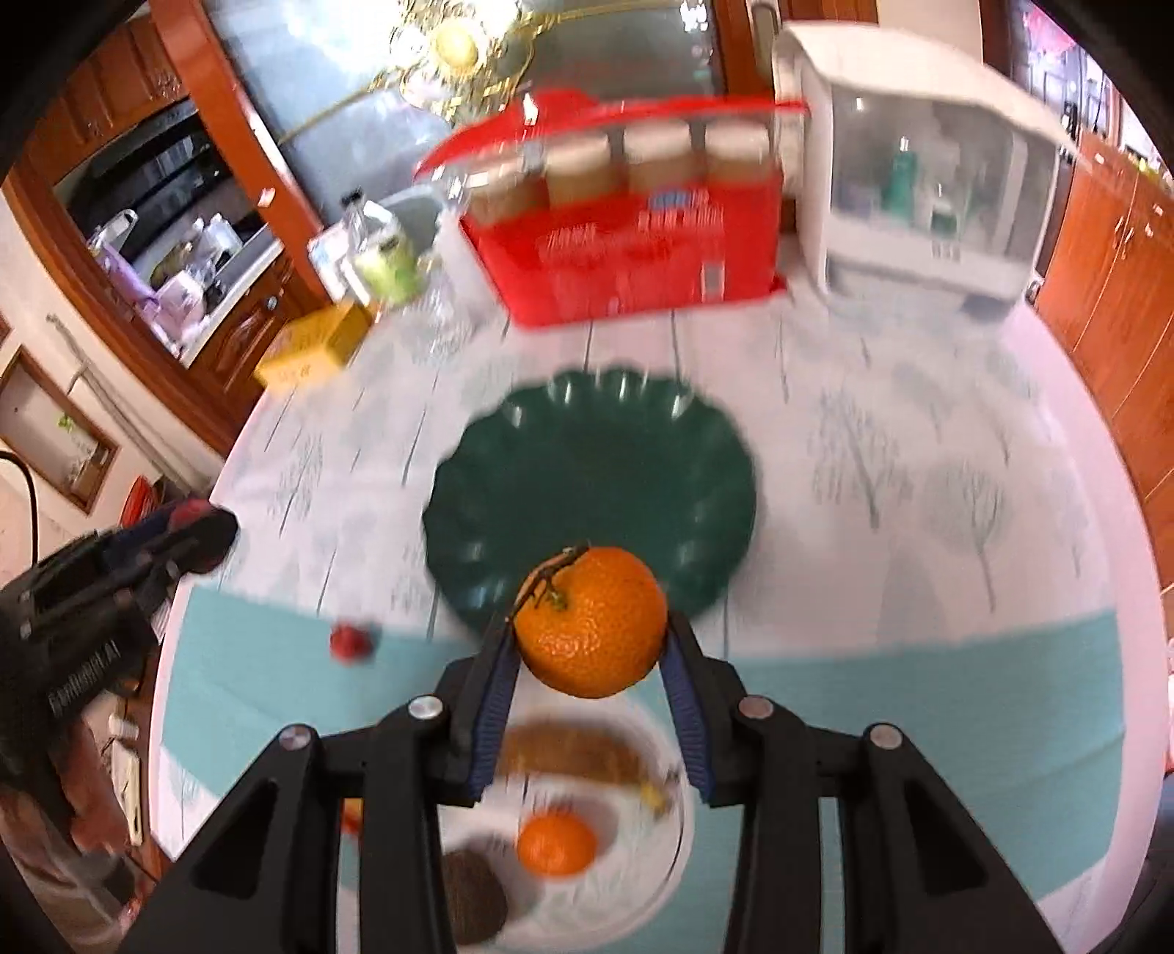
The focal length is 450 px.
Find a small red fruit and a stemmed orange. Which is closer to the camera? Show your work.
Small red fruit: pixel (351, 641), depth ≈ 28.9 cm
Stemmed orange: pixel (591, 621), depth ≈ 10.0 cm
Compare the depths: 10.0 < 28.9
Answer: stemmed orange
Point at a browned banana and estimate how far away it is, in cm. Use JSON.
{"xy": [580, 749], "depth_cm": 22.0}
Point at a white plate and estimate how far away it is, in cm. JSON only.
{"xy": [672, 845], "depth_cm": 20.4}
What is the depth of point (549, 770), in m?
0.217
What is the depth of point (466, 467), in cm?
35.3
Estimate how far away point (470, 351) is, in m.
0.460
